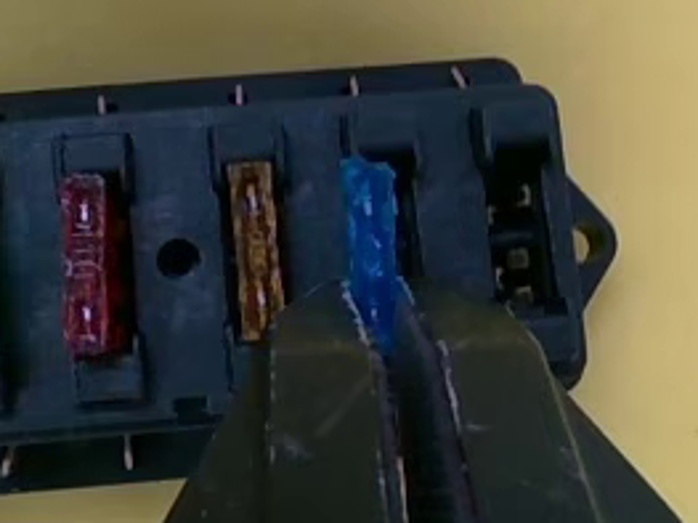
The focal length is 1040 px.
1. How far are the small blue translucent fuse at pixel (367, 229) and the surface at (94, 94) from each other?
0.051 m
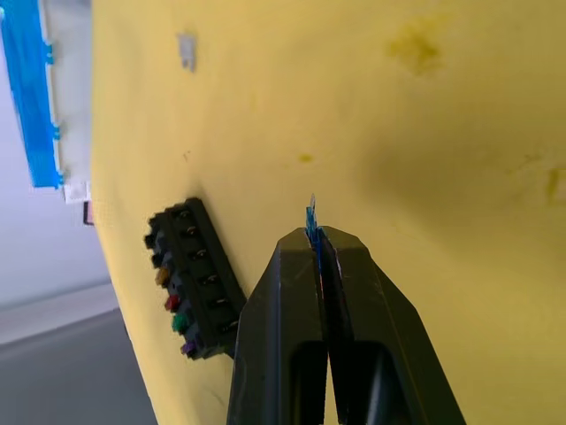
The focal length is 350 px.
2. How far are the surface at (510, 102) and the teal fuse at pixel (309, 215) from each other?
0.058 m
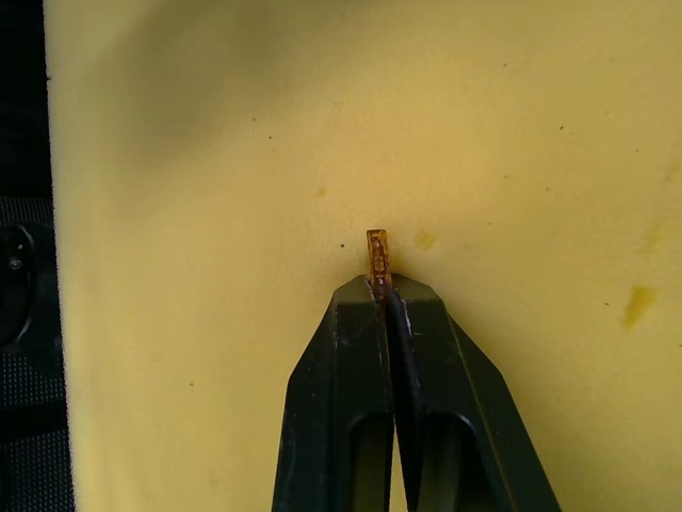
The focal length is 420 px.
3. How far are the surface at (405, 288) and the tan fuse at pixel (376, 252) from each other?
0.014 m
